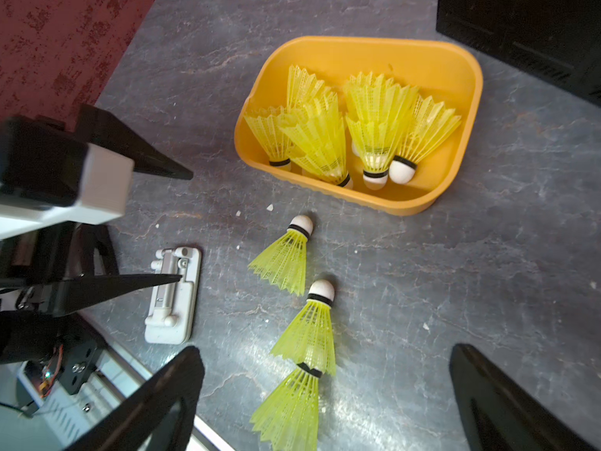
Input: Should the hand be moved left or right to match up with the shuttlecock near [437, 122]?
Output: Pretty sure it's right.
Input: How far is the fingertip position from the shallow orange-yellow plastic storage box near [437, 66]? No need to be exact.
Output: The shallow orange-yellow plastic storage box near [437, 66] is 28 centimeters away.
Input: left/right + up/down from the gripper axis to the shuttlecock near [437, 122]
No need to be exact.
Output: The alignment correction needed for the shuttlecock near [437, 122] in the end effector's frame is 10 centimeters to the right and 5 centimeters up.
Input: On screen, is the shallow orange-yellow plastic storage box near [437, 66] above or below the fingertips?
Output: In the frame, the shallow orange-yellow plastic storage box near [437, 66] is above the fingertips.
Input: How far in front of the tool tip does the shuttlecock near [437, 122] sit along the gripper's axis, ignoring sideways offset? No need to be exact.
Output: Estimated 20 centimeters.
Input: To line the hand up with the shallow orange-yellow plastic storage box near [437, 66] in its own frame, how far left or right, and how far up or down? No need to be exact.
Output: The sideways and vertical offset from the gripper's axis to the shallow orange-yellow plastic storage box near [437, 66] is 11 centimeters to the right and 9 centimeters up.
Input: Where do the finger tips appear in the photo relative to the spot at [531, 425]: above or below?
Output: In the photo, the finger tips are above the spot at [531, 425].
